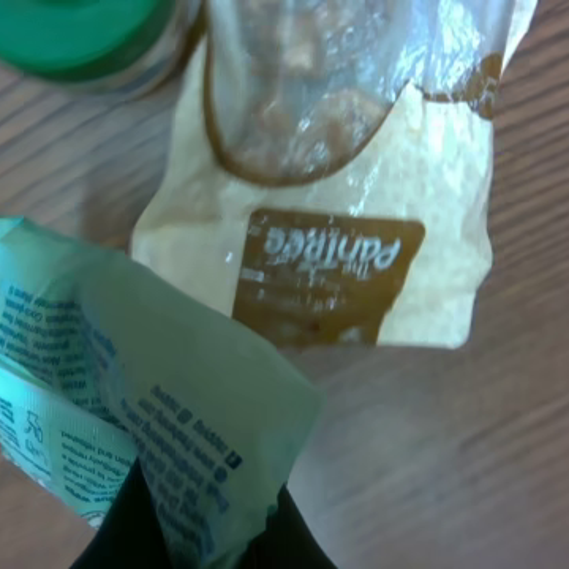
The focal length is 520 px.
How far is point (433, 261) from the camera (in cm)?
21.1
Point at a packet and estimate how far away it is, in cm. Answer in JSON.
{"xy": [312, 226], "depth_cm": 20.0}
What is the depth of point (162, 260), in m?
0.21
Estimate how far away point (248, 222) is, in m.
0.20
